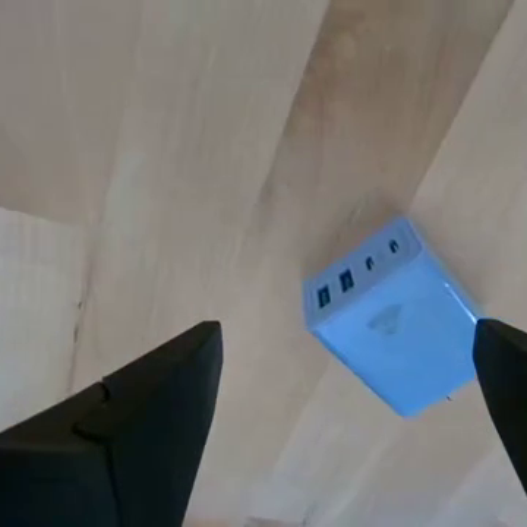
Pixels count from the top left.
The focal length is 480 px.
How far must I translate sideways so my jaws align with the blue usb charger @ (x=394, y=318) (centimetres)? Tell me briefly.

For the blue usb charger @ (x=394, y=318): 1.6 centimeters to the right.

